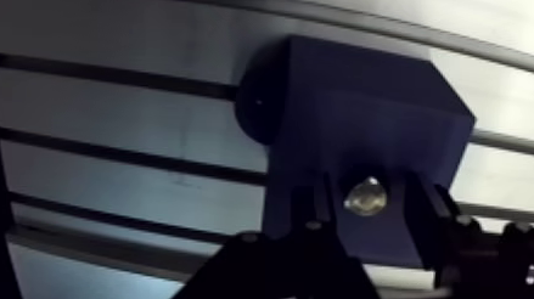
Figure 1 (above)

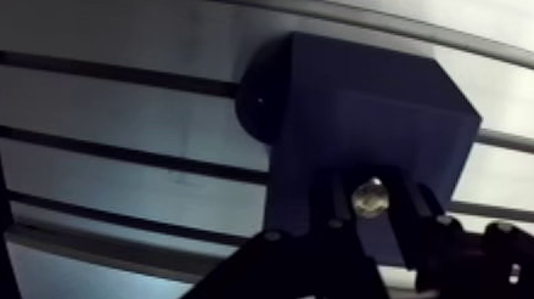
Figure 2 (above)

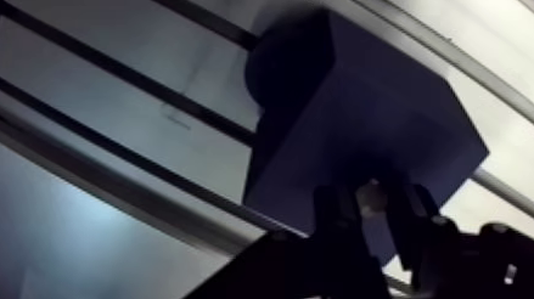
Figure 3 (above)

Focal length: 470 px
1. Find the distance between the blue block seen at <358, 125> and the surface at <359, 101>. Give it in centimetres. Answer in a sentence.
Measured in 3D, the distance from the blue block seen at <358, 125> to the surface at <359, 101> is 1.0 cm.
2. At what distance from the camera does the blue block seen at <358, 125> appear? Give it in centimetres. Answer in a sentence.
The blue block seen at <358, 125> lies at roughly 17.0 cm from the camera.
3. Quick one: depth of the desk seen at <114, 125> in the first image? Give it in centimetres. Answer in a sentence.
The distance between the lens and the desk seen at <114, 125> in the first image is 25.8 cm.
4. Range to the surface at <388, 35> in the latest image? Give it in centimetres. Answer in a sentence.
The camera sees the surface at <388, 35> in the latest image at a depth of 22.5 cm.
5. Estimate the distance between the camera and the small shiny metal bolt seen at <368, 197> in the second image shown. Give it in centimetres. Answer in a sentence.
In camera coordinates, the small shiny metal bolt seen at <368, 197> in the second image shown has a depth of 17.1 cm.
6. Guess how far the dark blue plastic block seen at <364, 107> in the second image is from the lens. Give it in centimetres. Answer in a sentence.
From the lens, the dark blue plastic block seen at <364, 107> in the second image is about 16.4 cm away.
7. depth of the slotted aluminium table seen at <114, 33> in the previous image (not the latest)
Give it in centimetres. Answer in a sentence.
The image puts the slotted aluminium table seen at <114, 33> in the previous image (not the latest) at a depth of 22.8 cm.
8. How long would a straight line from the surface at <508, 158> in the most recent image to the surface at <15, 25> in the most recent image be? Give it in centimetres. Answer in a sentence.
Going straight from the surface at <508, 158> in the most recent image to the surface at <15, 25> in the most recent image covers 30.4 cm.
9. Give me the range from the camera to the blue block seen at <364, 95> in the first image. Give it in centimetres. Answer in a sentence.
The blue block seen at <364, 95> in the first image has a depth from the camera of 16.6 cm.
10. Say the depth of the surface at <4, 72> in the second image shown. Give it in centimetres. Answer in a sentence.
The distance between the camera and the surface at <4, 72> in the second image shown comes out to 24.1 cm.
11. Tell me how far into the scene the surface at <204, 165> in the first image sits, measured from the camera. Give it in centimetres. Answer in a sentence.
From the lens, the surface at <204, 165> in the first image is about 27.4 cm away.
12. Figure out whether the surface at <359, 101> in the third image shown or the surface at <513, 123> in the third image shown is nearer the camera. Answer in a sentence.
Of the surface at <359, 101> in the third image shown and the surface at <513, 123> in the third image shown, the one nearer the lens is the surface at <359, 101> in the third image shown.
